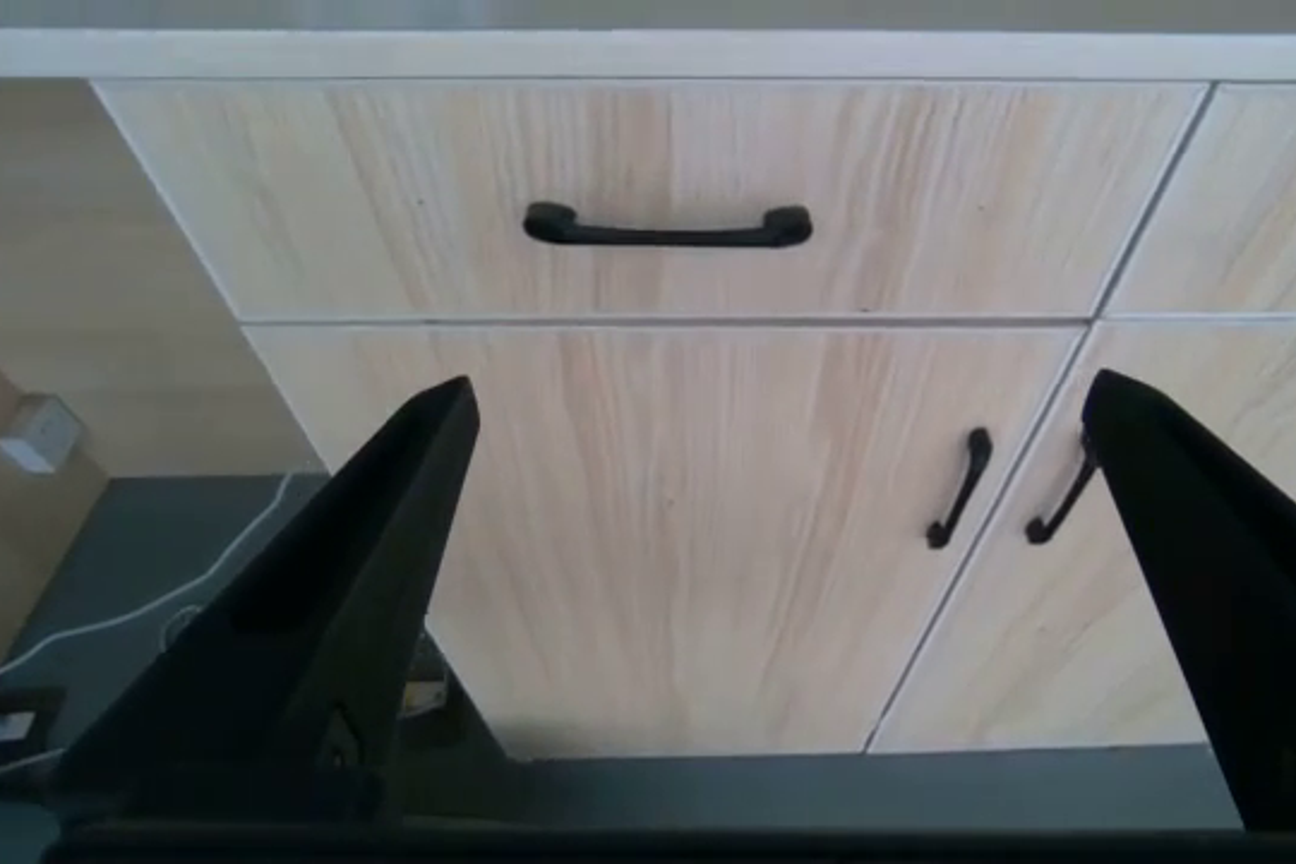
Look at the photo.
Input: What distance is the drawer at <351, 190> from the camera at?
Output: 35.3 cm.
Input: Compute the real length of the drawer at <351, 190>.
Output: 46.5 cm.
